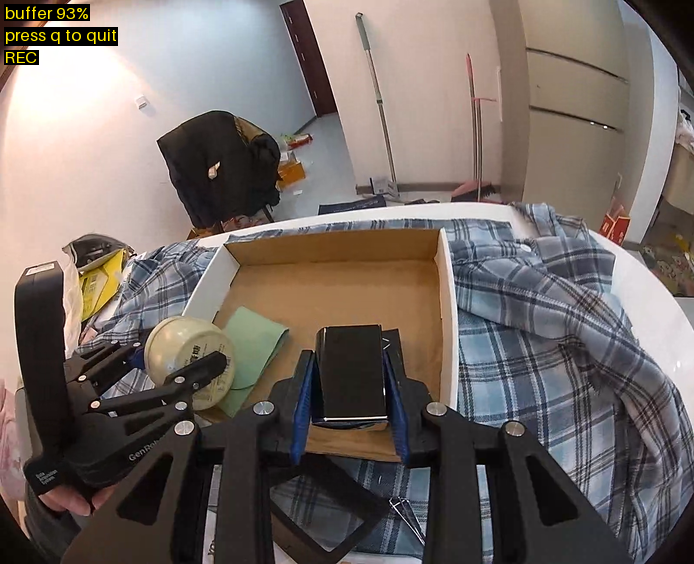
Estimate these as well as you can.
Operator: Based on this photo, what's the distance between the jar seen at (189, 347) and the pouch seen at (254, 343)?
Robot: 0.067 meters.
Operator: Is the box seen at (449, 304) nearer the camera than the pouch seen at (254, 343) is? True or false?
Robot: True.
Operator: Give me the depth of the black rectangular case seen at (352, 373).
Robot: 0.103 meters.
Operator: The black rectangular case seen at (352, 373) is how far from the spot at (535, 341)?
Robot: 0.171 meters.
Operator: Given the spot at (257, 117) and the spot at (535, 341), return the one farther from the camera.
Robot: The spot at (257, 117).
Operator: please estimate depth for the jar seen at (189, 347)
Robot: 0.170 meters.
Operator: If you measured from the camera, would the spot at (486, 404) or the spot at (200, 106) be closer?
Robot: The spot at (486, 404).
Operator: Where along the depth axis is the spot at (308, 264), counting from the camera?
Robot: 0.283 meters.
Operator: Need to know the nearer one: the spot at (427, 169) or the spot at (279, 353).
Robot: The spot at (279, 353).
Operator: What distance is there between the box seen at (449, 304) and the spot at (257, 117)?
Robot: 3.118 meters.
